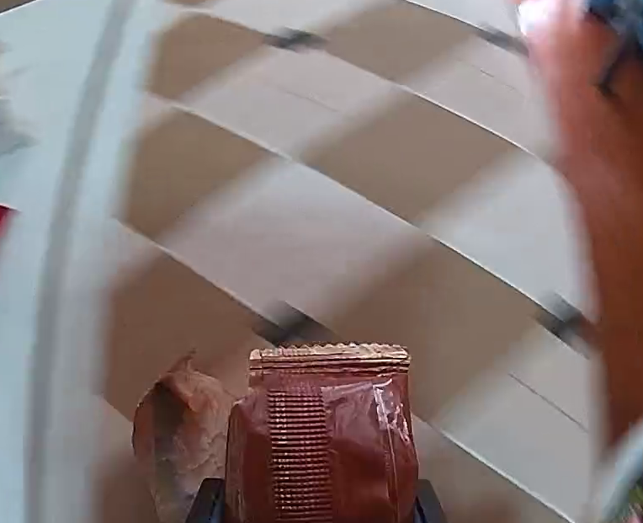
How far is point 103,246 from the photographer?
0.534 feet

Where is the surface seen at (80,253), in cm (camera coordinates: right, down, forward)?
(-8.1, -0.5, 16.3)

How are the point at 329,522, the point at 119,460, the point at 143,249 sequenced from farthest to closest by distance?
1. the point at 143,249
2. the point at 119,460
3. the point at 329,522

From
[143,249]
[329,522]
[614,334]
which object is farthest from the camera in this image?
[614,334]

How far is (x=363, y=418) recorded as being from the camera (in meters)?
0.10

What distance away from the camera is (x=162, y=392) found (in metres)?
0.10

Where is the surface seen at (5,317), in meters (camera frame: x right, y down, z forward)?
(-0.109, 0.015, 0.156)

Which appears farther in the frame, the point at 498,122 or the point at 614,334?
the point at 614,334

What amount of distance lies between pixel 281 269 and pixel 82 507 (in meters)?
0.09

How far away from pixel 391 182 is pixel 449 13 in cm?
9.2

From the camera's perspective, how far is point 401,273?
151mm

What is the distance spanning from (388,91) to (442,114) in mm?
21

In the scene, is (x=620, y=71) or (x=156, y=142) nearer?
(x=156, y=142)

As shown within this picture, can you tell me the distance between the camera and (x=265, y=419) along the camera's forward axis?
10.2 centimetres

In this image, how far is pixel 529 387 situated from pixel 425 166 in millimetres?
76

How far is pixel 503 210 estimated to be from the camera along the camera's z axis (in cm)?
15.7

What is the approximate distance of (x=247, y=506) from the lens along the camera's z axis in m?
0.09

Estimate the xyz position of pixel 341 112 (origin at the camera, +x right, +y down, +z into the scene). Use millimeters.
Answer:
(7, -52, 176)

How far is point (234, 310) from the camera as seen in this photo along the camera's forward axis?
0.492 feet

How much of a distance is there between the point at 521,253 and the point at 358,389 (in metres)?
0.07

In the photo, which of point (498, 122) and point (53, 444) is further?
point (498, 122)

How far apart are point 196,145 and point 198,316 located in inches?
2.47

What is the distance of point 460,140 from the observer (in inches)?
6.65
